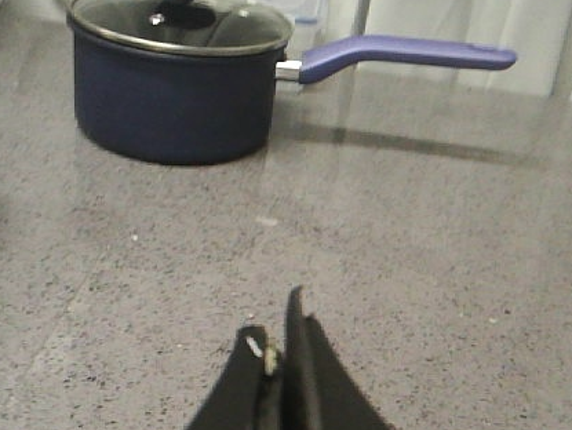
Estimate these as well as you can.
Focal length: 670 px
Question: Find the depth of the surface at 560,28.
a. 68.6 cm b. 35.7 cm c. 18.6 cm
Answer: a

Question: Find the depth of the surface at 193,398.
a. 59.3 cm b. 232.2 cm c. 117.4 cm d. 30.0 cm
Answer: d

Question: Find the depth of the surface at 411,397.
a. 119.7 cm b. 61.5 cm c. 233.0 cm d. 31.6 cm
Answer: d

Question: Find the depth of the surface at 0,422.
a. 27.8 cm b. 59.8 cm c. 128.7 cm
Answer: a

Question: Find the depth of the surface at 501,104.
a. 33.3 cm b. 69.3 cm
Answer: b

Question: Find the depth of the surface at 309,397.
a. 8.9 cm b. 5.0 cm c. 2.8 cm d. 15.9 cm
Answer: a

